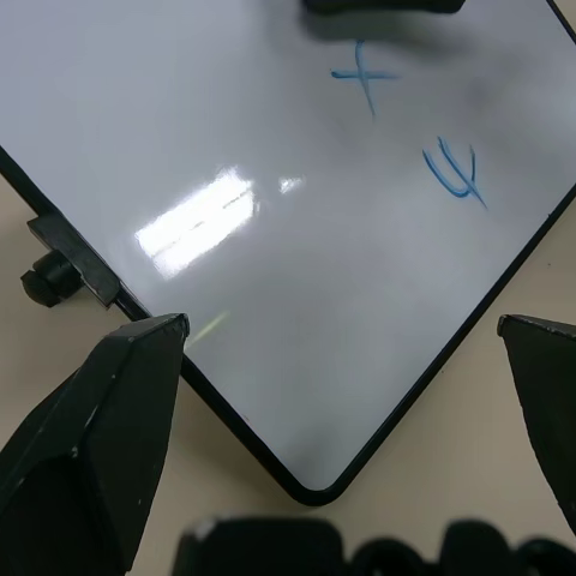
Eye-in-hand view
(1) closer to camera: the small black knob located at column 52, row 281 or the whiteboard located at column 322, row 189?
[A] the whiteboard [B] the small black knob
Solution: B
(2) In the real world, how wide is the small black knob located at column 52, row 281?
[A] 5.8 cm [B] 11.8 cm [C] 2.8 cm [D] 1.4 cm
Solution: D
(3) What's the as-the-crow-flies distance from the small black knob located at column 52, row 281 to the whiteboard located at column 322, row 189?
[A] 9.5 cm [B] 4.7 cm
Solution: A
